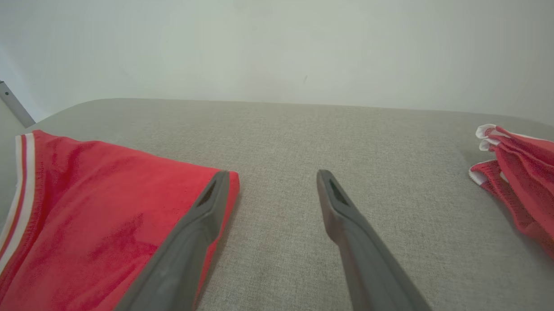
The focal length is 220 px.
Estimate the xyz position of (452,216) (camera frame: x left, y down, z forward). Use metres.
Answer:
(-0.152, 0.053, 0.185)

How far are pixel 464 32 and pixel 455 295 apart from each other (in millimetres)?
439

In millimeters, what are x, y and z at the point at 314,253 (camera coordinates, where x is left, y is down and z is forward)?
(-30, 78, 175)

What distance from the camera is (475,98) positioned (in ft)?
1.379

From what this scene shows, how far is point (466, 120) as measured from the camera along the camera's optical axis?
31.3cm

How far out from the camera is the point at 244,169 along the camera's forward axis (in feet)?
0.825

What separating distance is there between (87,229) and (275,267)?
0.510ft

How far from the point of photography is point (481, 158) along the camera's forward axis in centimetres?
23.9

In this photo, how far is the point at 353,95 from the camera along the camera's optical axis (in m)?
0.495

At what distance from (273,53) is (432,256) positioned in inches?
18.46

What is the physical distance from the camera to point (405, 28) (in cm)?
39.3

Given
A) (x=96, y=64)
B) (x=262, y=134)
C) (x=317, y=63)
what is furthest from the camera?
(x=96, y=64)

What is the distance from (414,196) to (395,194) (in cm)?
1.7

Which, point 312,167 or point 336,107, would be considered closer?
point 312,167

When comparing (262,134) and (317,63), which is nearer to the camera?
(262,134)

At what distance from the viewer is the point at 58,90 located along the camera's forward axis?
0.770 m

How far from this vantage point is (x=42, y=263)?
0.166 meters
